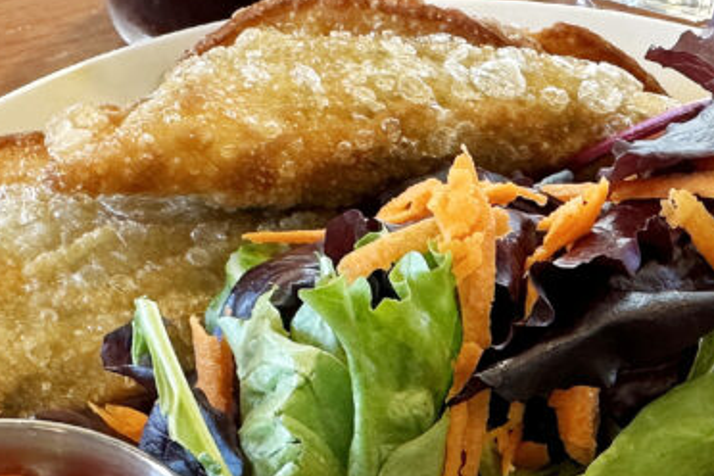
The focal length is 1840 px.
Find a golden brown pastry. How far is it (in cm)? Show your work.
Location: (350, 104)
Edges: (48, 141), (638, 73)
Size in pixels = √((638 − 48)² + (141 − 73)²) = 594 px
Actual size ≈ 10.9 cm
Depth = focal length × actual size / size in pixels = 1840 × 10.9 / 594 = 33.8 cm
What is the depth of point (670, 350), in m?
0.315
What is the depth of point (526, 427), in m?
0.315
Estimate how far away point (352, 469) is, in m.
0.294
